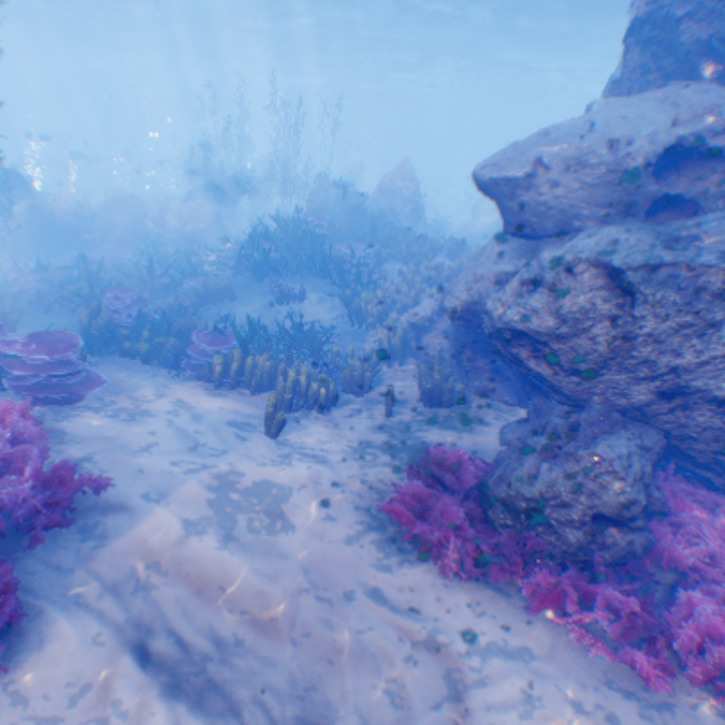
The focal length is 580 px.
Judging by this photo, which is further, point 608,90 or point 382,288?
point 382,288

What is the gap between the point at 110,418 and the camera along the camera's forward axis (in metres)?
8.27

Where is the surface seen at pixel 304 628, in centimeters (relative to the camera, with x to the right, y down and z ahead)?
(-58, 259, 549)

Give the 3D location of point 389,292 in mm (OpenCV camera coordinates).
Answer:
(585, -1707, 14397)

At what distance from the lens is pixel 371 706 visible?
497 cm

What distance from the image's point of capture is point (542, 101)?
6057cm

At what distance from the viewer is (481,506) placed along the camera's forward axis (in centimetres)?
693

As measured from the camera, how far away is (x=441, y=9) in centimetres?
3258

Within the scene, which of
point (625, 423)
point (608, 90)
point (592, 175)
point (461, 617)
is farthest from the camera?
point (608, 90)

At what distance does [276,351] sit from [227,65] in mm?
54877

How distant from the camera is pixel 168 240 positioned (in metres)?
23.4

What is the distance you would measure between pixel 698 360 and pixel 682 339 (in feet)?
0.96

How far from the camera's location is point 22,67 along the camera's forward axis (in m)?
73.1

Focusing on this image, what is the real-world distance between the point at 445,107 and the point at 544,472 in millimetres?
72708

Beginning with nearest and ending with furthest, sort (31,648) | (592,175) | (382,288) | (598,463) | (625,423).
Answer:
(31,648), (598,463), (625,423), (592,175), (382,288)

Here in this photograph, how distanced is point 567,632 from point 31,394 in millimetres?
7795

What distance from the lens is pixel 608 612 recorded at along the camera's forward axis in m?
6.28

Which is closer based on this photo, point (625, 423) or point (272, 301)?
point (625, 423)

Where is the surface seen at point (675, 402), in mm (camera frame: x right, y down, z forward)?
(3537, 470, 7023)

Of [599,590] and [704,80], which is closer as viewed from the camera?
[599,590]

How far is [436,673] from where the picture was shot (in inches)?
211

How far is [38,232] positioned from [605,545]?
21574 mm

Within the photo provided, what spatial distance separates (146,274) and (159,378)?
634 cm
